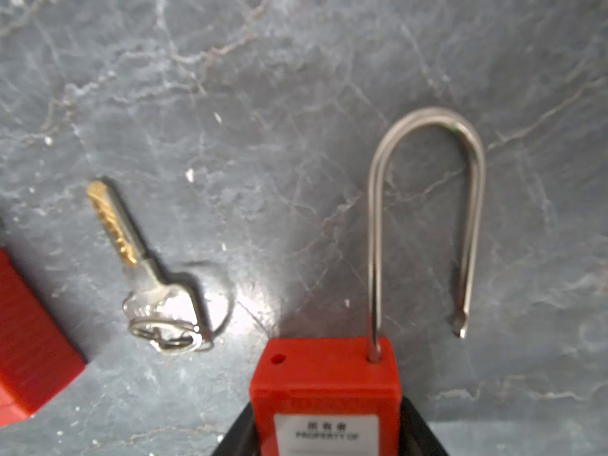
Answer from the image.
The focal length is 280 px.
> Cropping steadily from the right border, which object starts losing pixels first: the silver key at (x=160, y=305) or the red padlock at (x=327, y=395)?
the red padlock
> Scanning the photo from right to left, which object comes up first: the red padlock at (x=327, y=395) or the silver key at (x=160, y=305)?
the red padlock
